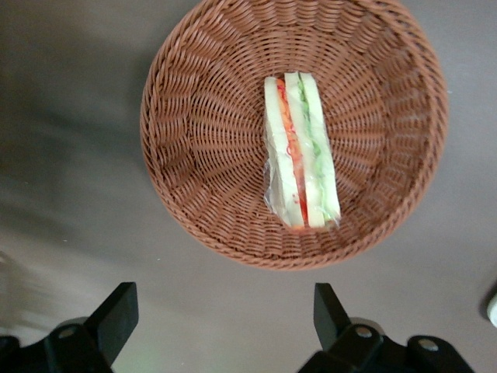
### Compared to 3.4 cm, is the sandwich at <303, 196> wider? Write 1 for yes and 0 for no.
1

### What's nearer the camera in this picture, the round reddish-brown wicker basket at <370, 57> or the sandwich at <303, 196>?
The sandwich

